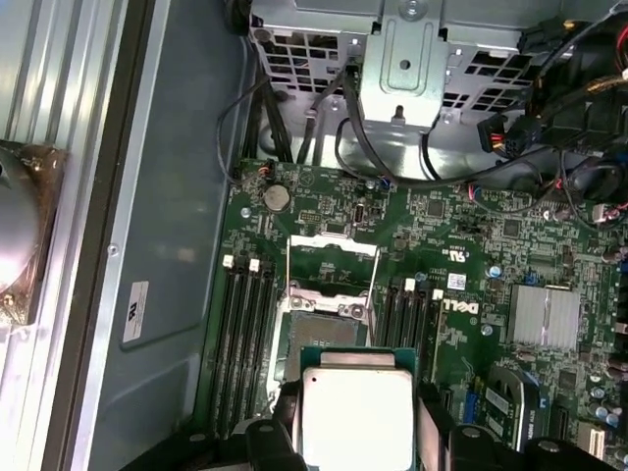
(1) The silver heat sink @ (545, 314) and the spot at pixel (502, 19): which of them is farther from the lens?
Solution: the silver heat sink @ (545, 314)
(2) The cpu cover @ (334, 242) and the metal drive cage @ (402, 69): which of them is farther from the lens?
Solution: the cpu cover
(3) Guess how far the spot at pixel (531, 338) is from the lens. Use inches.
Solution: roughly 10.9 in
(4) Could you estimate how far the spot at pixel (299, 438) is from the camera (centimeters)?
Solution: roughly 14.8 cm
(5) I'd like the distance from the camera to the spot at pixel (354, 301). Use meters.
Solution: roughly 0.287 m
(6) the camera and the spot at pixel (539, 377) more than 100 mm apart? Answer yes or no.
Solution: yes
